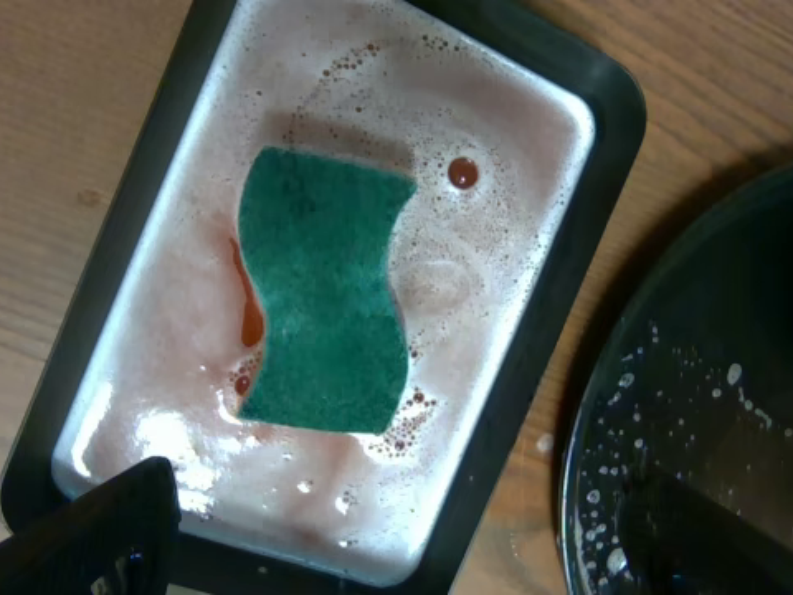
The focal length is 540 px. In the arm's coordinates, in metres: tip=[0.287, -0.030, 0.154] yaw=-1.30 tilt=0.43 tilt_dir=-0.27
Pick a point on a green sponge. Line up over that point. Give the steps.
Green sponge: pixel (322, 204)
Going straight down, the gripper lands at: (321, 349)
Gap right in the image ≈ 0.001 m
Gap up in the image ≈ 0.061 m
Image right, in the arm's axes = (cos(yaw), sin(yaw)) = (cos(-1.30), sin(-1.30)) = (0.267, -0.964)
Image up, in the arm's axes = (-sin(yaw), cos(yaw)) = (0.964, 0.267)
Move = gap right · image right + gap up · image up = 0.001 · (0.267, -0.964) + 0.061 · (0.964, 0.267) = (0.059, 0.015) m
New position = tip + move = (0.287, -0.030) + (0.059, 0.015) = (0.346, -0.015) m
Distance to move = √(0.059² + 0.015²) = 0.061 m
Lined up to begin with (within 0.02 m)? 0.061 ≥ 0.02, so no
